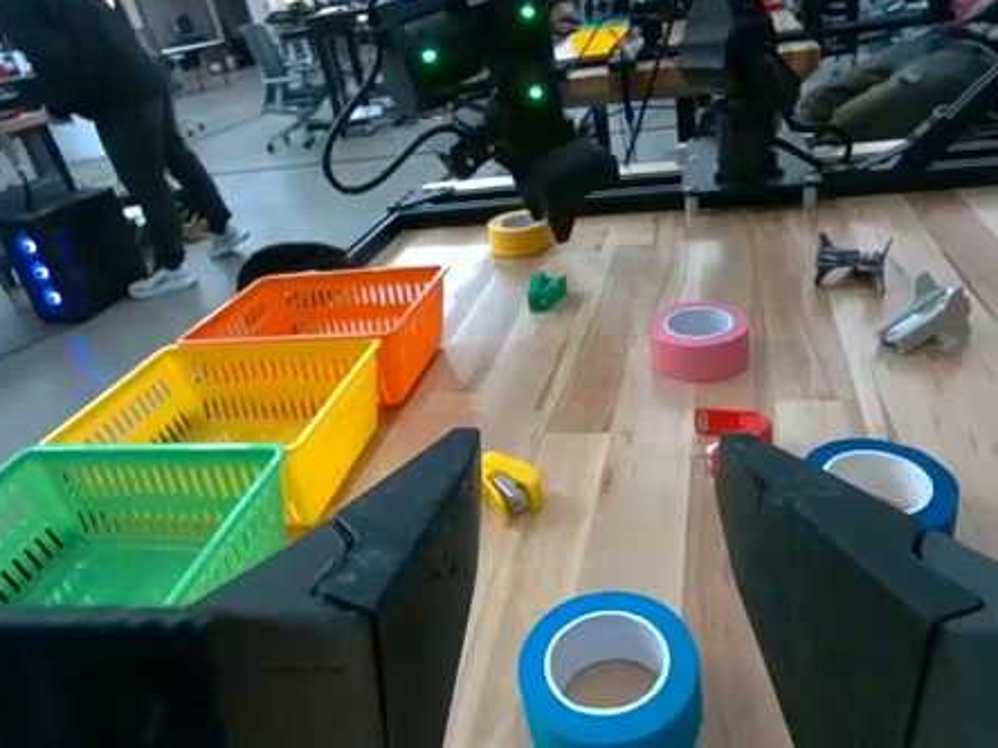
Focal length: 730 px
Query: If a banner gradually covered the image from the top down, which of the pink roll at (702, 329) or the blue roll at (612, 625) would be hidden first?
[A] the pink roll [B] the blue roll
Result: A
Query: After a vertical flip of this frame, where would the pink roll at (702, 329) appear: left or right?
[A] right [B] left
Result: A
